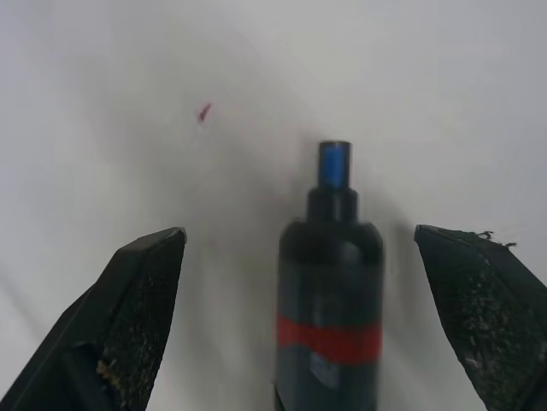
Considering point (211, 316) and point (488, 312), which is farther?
point (211, 316)

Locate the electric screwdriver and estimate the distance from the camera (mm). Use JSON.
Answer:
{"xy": [328, 292], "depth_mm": 98}

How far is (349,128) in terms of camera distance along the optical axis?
11.8 cm

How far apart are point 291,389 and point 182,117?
104mm

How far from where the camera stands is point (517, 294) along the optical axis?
0.202ft

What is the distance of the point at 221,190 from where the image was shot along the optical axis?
129 mm

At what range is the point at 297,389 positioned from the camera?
0.103 m

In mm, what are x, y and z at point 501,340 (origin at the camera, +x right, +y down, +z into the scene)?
(44, 26, 65)

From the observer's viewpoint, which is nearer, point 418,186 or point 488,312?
point 488,312

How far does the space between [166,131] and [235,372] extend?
9.6 cm

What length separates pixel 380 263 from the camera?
10.4 cm

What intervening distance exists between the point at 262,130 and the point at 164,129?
4.0 centimetres

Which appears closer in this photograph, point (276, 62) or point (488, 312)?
point (488, 312)

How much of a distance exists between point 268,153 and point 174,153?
0.038 m

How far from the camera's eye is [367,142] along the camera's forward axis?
0.117 meters

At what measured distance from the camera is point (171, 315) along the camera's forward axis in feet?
0.288

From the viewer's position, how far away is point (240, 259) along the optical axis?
4.96 inches

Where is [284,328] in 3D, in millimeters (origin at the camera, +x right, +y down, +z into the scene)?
(3, 39, 107)
